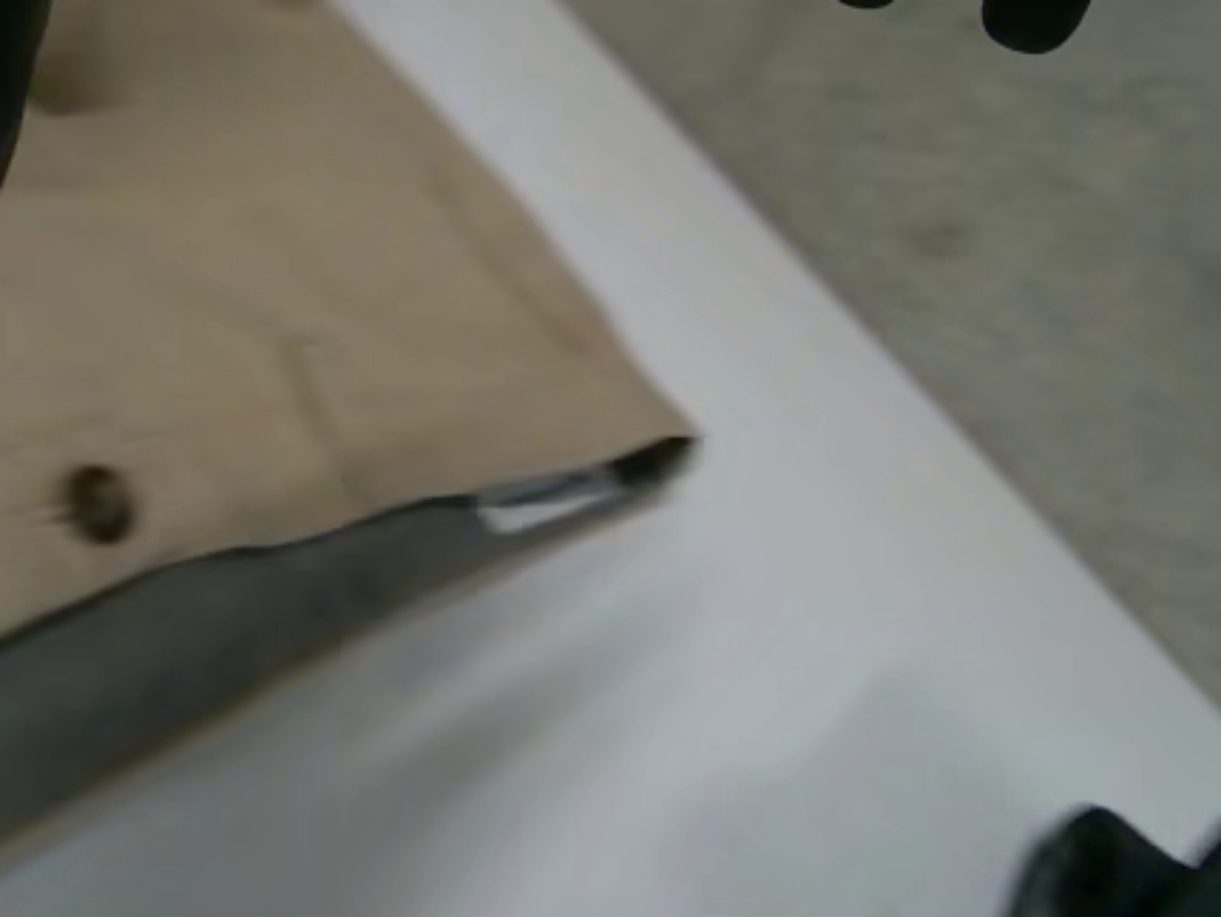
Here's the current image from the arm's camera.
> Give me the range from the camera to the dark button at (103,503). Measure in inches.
About 10 inches.
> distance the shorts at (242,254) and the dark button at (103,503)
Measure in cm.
My estimate is 10 centimetres.
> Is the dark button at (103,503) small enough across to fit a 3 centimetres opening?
Yes
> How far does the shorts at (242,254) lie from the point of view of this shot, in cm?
It's about 33 centimetres away.
